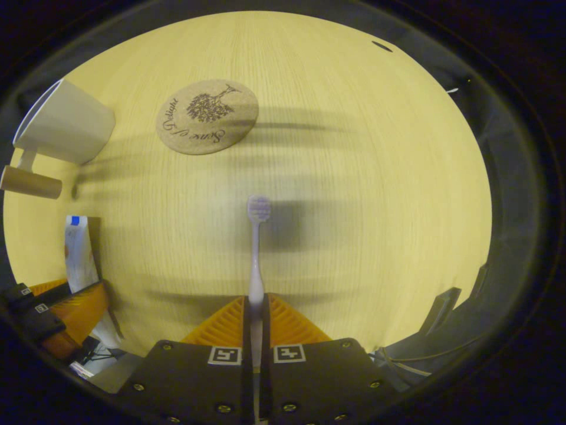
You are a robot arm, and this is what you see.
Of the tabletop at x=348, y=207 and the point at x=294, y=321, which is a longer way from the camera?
The tabletop at x=348, y=207 lies farther out.
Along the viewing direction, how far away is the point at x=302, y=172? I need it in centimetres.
Close to 16.5 cm.
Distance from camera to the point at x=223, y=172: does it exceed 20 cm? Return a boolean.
false
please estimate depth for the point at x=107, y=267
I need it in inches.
I'd say 5.2 in.
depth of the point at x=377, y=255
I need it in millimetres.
Close to 171 mm.
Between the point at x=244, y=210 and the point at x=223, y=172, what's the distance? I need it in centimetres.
Just about 4.1 cm.
